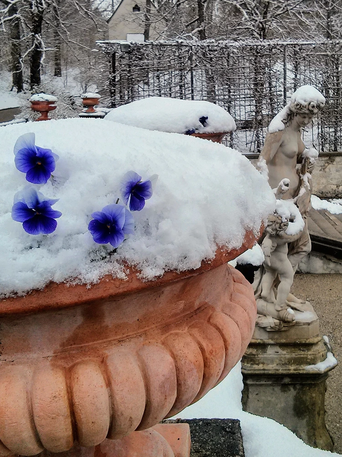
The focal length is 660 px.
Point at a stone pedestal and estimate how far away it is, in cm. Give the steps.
Location: (290, 379)
Endpoints: (277, 331), (308, 443)
Apparent size = sqrt((308 - 277)**2 + (443 - 331)**2) = 116 px
Actual size ~ 79.6 cm
Distance from the camera = focal length * actual size / apparent size = 660 * 79.6 / 116 = 452.9 cm
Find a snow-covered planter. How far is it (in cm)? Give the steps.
Location: (176, 117)
Endpoints: (111, 110), (235, 123)
Apparent size = sqrt((235 - 111)**2 + (123 - 110)**2) = 125 px
Actual size ~ 72.5 cm
Distance from the camera = focal length * actual size / apparent size = 660 * 72.5 / 125 = 382.8 cm
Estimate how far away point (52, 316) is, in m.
2.223
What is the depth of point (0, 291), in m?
2.146
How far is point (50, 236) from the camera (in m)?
2.185
